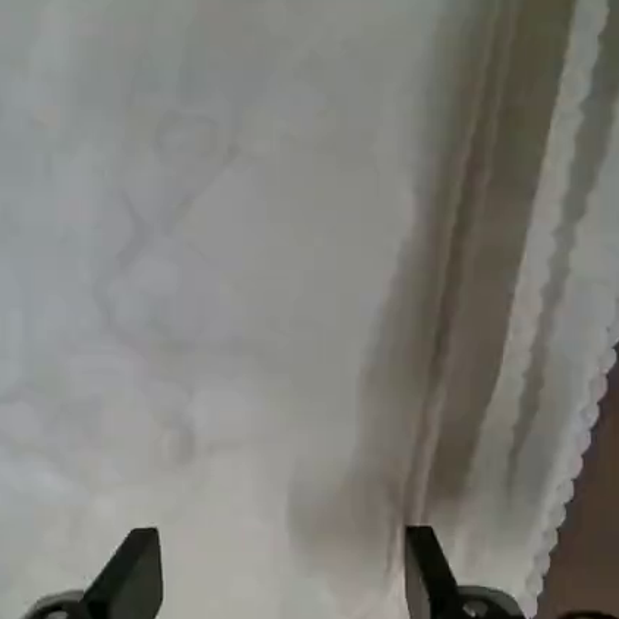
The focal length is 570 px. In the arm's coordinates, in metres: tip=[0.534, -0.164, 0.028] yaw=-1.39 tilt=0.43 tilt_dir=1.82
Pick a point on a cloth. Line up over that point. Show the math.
Cloth: at (254, 273)
Going straight down, the gripper lands at: (320, 509)
Error right in the image ≈ -0.021 m
Error up in the image ≈ 0.073 m
Image right, in the arm's axes = (cos(yaw), sin(yaw)) = (cos(-1.39), sin(-1.39)) = (0.180, -0.984)
Image up, in the arm's axes = (-sin(yaw), cos(yaw)) = (0.984, 0.180)
Move = error right · image right + error up · image up = -0.021 · (0.180, -0.984) + 0.073 · (0.984, 0.180) = (0.068, 0.034) m
New position = tip + move = (0.534, -0.164) + (0.068, 0.034) = (0.602, -0.130) m
Length of the move = √(0.068² + 0.034²) = 0.076 m
Lined up already (within 0.02 m)? 0.076 ≥ 0.02, so no
